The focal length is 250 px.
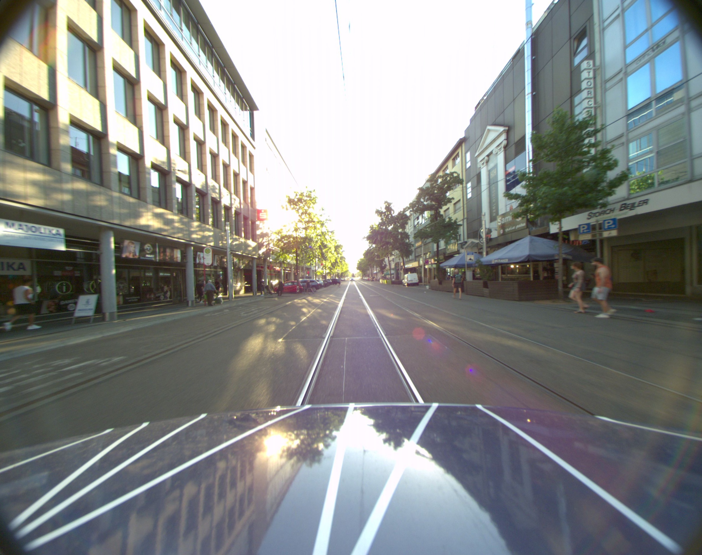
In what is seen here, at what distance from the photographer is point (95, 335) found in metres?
7.75

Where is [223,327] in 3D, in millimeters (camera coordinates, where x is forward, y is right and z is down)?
(9490, -4983, 1817)

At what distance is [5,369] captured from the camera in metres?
5.25

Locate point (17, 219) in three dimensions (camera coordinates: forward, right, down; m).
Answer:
(7.96, -10.81, -1.96)

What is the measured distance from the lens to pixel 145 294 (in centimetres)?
1558

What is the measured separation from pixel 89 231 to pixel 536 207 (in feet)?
60.4

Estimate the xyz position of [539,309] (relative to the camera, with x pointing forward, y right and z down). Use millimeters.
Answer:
(10214, 7771, 1195)

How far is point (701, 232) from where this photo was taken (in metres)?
9.50

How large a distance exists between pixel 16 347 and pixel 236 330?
17.3 ft

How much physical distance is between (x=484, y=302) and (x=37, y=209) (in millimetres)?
18445

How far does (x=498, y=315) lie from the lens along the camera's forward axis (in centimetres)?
947

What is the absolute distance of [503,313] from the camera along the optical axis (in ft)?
32.2

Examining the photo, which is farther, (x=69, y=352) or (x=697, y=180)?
(x=697, y=180)

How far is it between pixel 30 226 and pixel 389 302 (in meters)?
15.9

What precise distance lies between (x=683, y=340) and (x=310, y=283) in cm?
2550

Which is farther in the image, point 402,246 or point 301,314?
point 402,246

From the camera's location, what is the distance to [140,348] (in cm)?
670

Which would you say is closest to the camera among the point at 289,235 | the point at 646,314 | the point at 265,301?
the point at 646,314

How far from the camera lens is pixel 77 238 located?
38.0 ft

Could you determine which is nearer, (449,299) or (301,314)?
(301,314)

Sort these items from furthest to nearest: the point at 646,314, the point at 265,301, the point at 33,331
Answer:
the point at 265,301 > the point at 33,331 > the point at 646,314

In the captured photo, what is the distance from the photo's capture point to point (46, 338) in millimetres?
7584

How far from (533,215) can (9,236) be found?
1825 cm
